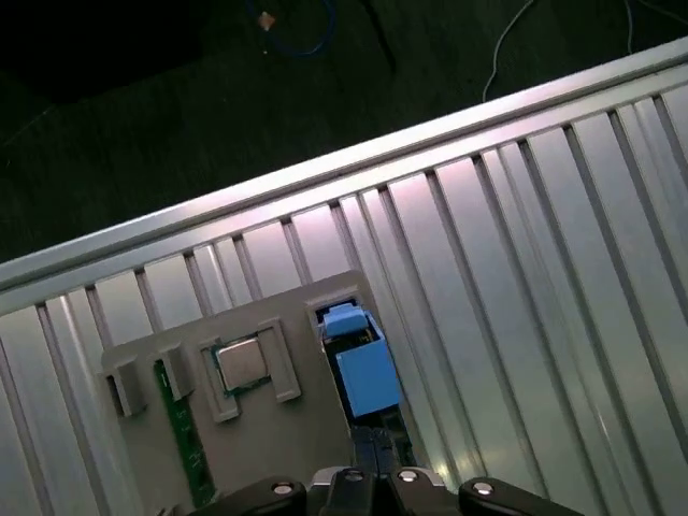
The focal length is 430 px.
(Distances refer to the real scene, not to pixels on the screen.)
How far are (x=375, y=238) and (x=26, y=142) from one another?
1.20 meters

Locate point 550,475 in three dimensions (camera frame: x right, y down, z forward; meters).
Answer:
(0.159, 0.164, 0.324)

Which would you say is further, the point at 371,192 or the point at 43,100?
the point at 43,100

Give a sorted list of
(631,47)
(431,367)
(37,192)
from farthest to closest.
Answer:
(631,47), (37,192), (431,367)

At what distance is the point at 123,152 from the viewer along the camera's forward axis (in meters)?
1.11

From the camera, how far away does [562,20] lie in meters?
1.18

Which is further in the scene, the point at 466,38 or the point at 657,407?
the point at 466,38

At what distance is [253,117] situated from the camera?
1.13m

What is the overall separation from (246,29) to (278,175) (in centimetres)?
102.2

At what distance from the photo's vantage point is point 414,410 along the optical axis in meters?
0.32

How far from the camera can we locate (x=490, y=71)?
1.16 m

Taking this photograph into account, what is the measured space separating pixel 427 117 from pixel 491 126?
0.85m

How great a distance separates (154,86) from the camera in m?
1.13

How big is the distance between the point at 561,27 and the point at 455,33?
0.996 ft

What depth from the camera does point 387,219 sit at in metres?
0.33

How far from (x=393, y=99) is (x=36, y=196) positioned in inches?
38.62

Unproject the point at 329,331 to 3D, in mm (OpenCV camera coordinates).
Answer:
(-6, 27, 166)

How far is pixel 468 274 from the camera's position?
333 mm

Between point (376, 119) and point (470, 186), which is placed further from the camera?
point (376, 119)

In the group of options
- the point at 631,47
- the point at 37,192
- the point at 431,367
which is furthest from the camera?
the point at 631,47

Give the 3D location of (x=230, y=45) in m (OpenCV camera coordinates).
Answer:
(-0.309, -0.589, 1.146)

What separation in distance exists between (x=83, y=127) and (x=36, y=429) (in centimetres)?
104.4

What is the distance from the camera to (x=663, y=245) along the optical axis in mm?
336
